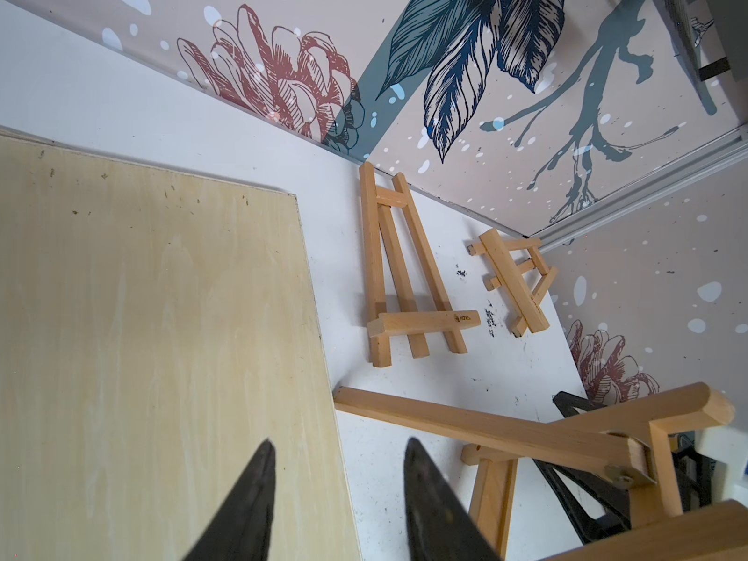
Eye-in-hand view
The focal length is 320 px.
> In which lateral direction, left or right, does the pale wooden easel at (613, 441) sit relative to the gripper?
right
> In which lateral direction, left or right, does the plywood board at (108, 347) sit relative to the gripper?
left
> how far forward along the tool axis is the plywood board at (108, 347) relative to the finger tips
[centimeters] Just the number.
11.6
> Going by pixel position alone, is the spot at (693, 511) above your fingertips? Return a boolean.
False
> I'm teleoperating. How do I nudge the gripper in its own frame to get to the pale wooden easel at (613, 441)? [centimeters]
15.1 to the right, 6.7 down, 5.3 forward
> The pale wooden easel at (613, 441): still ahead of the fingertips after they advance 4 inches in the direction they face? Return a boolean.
False
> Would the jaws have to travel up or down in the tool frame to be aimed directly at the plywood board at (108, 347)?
down
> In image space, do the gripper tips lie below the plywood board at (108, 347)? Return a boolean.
True
